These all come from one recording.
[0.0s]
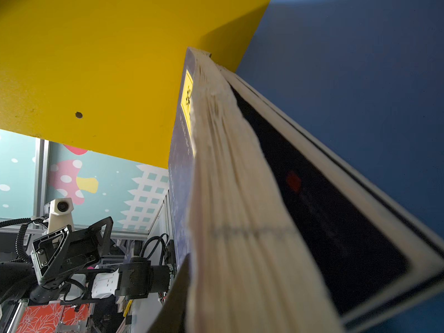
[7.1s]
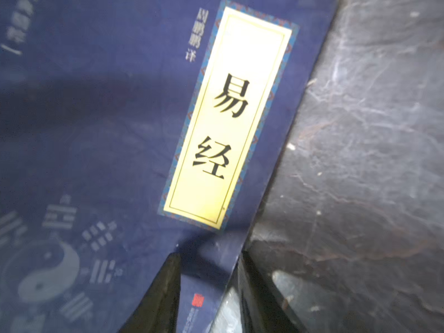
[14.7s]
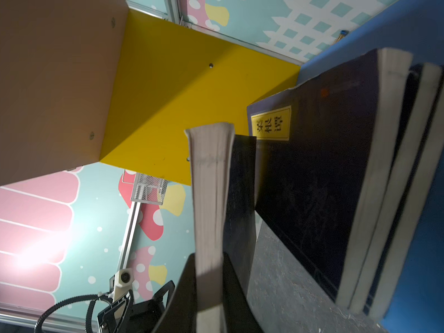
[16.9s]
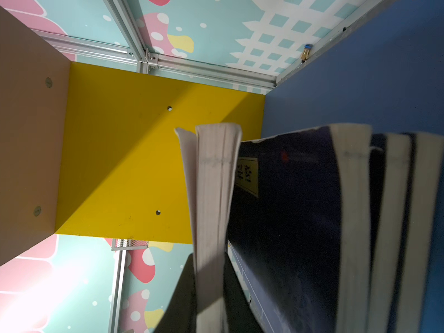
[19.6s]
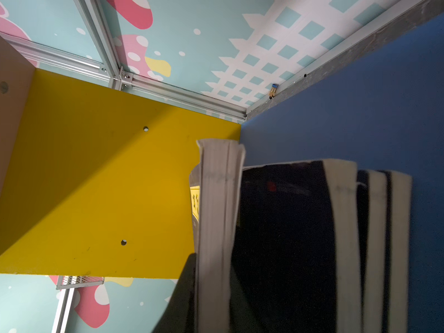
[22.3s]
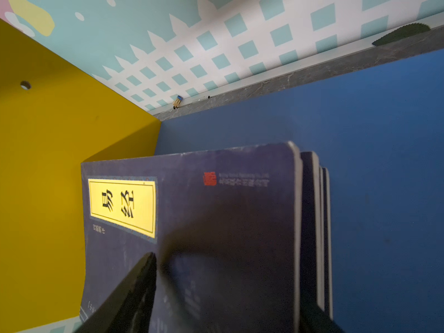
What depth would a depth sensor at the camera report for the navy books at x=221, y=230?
about 7.2 cm
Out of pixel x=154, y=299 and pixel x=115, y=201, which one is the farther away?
pixel x=115, y=201
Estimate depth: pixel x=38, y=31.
about 35.6 cm
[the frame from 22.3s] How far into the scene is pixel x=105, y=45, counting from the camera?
about 37.4 cm
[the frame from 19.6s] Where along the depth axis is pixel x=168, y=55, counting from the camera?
about 44.6 cm
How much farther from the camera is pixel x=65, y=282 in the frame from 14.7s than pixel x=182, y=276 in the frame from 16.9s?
56.4 cm
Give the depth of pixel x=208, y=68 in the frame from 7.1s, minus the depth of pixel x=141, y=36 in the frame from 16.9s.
-38.8 cm
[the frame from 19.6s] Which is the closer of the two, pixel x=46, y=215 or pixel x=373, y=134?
pixel x=373, y=134
